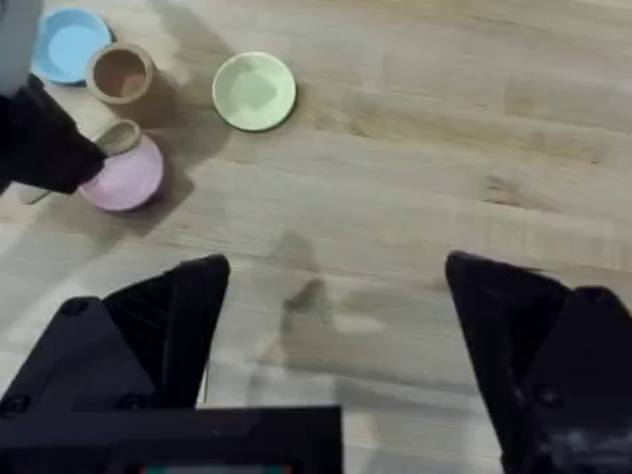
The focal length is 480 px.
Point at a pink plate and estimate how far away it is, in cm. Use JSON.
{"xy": [121, 188], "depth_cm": 44.7}
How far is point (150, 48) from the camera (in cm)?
47.6
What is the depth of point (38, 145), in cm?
28.6
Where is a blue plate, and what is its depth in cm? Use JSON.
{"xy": [74, 33], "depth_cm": 47.2}
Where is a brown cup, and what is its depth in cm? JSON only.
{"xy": [127, 83], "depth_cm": 45.0}
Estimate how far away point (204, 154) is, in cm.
46.1
